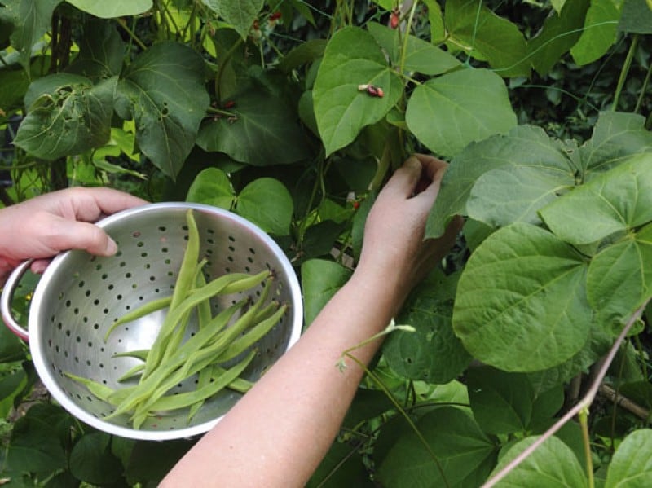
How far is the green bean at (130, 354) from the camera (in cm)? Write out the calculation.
Edge pixels: (113, 355), (147, 355)
Physical size ≈ 5.2 cm
Apparent size = 147 − 113 = 34 px
Focal length ≈ 690 px
Depth = focal length × physical size ÷ apparent size = 690 × 5.2 ÷ 34 = 105.5 cm
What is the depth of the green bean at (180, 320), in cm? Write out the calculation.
Edge pixels: (142, 378), (270, 272)
Physical size ≈ 24.2 cm
Apparent size = √((270 − 142)² + (378 − 272)²) = 166 px
Depth = focal length × physical size ÷ apparent size = 690 × 24.2 ÷ 166 = 100.6 cm
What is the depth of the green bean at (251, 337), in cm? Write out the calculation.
Edge pixels: (216, 362), (284, 313)
Physical size ≈ 11.9 cm
Apparent size = √((284 − 216)² + (362 − 313)²) = 84 px
Depth = focal length × physical size ÷ apparent size = 690 × 11.9 ÷ 84 = 97.8 cm
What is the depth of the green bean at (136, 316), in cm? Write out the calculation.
Edge pixels: (105, 334), (172, 299)
Physical size ≈ 11.4 cm
Apparent size = √((172 − 105)² + (334 − 299)²) = 76 px
Depth = focal length × physical size ÷ apparent size = 690 × 11.4 ÷ 76 = 103.5 cm
